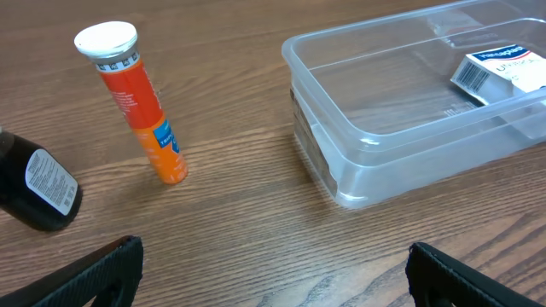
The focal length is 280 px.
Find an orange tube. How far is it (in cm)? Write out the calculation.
Position in the image: (140, 111)
Endpoints: (97, 24), (184, 158)
Span in pixels = √((184 − 97)² + (158 − 24)²) = 160 px
True span ≈ 12.0 cm
Distance from the camera = focal length × true span ÷ span in pixels = 280 × 12.0 ÷ 160 = 21.0 cm
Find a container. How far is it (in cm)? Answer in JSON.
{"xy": [409, 111], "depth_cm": 31.4}
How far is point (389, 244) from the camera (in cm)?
21.8
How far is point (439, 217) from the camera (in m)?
0.232
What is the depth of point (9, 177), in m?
0.185
